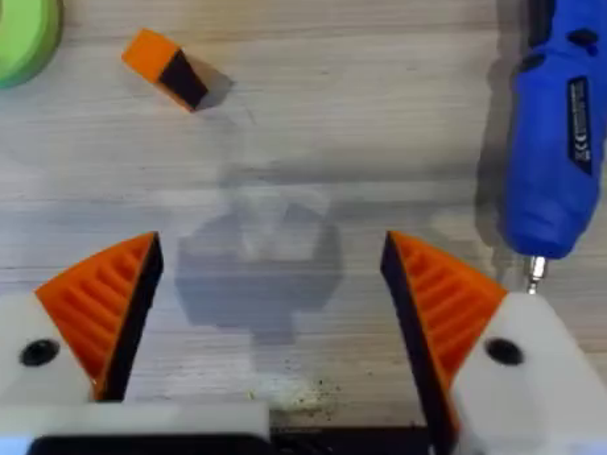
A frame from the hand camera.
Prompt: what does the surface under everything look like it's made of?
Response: greyish wood or wood-look boards

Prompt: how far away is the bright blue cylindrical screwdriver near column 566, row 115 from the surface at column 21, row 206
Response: 0.32 metres

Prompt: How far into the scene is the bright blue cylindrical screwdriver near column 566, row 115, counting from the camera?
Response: 0.26 metres

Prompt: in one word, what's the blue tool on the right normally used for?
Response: screwdriving

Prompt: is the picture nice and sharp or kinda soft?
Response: a bit soft and blurry

